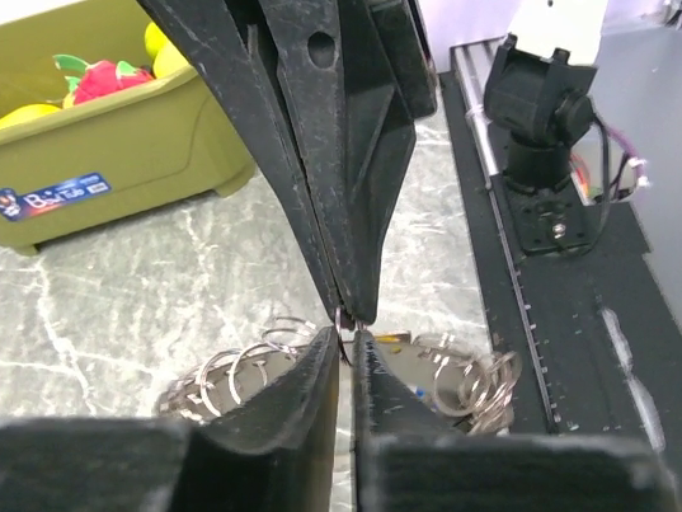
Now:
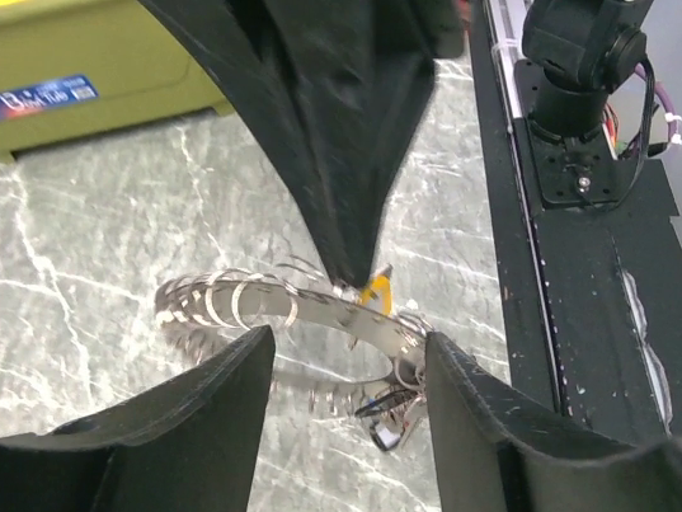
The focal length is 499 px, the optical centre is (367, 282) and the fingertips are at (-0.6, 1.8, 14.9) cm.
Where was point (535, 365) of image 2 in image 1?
[529, 405]
